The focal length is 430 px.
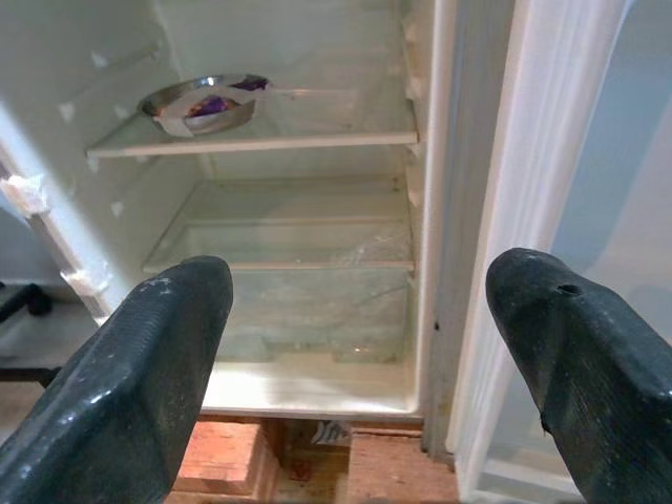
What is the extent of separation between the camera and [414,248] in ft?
1.884

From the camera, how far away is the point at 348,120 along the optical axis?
1.522 ft

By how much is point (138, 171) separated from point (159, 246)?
0.116 metres

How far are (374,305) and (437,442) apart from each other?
20.9cm

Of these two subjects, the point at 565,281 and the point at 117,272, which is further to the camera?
the point at 117,272

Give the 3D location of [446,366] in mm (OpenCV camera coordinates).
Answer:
(121, 128, 479)

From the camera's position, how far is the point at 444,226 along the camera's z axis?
365 millimetres

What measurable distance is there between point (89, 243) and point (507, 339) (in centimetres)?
54.9

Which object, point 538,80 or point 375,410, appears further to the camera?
point 375,410

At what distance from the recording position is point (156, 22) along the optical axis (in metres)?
0.643

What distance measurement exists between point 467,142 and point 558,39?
13.5cm

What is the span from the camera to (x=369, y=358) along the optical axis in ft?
2.360

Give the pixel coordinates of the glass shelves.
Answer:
[264, 143]

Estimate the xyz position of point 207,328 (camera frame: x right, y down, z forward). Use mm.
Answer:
(-26, 15, 84)

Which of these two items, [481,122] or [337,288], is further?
[337,288]

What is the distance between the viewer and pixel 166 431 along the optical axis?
0.068 meters

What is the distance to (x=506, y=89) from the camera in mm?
220

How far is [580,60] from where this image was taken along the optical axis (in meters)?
0.182
